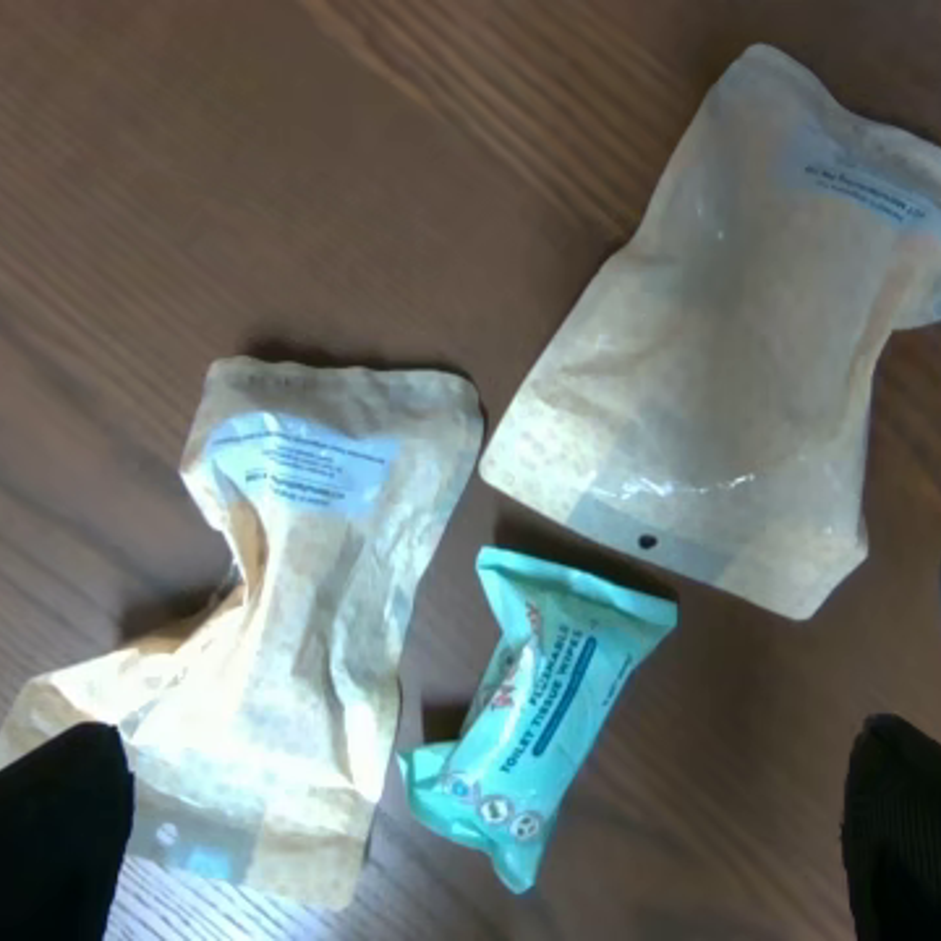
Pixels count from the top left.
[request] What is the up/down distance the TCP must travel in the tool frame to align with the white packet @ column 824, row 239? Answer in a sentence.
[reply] The gripper's vertical error to the white packet @ column 824, row 239, expressed in its own frame, is 1.0 centimetres up.
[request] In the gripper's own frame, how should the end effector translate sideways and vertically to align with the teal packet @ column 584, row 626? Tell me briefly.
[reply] Move 5.7 centimetres right and 12.5 centimetres down.
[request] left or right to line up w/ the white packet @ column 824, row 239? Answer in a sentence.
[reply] From the hand's current position, the white packet @ column 824, row 239 is to the right.
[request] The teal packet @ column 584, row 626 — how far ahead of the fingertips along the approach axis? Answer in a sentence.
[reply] Measured along the approach axis, the fingertips are short of the teal packet @ column 584, row 626 by 19.7 centimetres.
